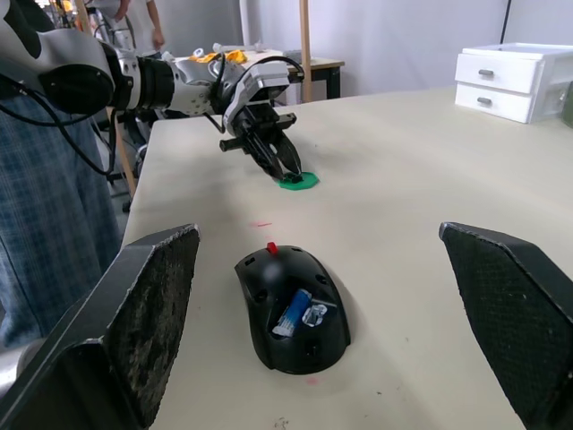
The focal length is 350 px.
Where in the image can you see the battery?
(293, 312)

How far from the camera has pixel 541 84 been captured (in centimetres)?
56.6

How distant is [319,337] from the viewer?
19.5cm

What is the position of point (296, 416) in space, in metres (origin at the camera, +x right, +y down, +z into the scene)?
(0.005, 0.107, 0.176)

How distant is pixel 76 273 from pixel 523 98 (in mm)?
879

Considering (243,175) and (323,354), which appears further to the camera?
(243,175)

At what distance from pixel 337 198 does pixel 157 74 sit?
10.31 inches

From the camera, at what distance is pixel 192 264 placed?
0.093 meters

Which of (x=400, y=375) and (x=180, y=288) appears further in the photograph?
(x=400, y=375)

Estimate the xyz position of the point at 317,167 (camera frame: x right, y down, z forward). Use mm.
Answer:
(40, -50, 462)

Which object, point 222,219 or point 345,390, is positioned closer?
point 345,390

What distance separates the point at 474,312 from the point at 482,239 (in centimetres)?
1.9

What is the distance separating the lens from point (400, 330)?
220 millimetres

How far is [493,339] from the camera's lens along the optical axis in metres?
0.077

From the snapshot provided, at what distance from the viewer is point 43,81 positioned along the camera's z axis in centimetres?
32.3

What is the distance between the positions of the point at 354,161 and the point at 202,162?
8.33 inches

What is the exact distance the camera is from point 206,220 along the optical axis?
0.362m

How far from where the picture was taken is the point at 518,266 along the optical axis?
0.069m
